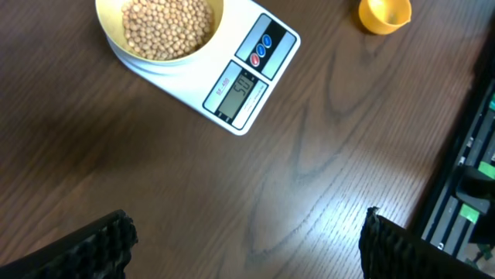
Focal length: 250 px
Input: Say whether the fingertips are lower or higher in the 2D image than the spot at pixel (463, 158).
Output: lower
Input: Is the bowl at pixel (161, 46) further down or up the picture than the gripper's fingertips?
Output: up
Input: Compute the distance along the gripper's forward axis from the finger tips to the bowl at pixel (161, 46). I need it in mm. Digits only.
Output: 209
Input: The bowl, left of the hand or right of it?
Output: left
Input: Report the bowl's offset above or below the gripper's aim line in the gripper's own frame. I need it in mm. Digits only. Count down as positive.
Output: -44
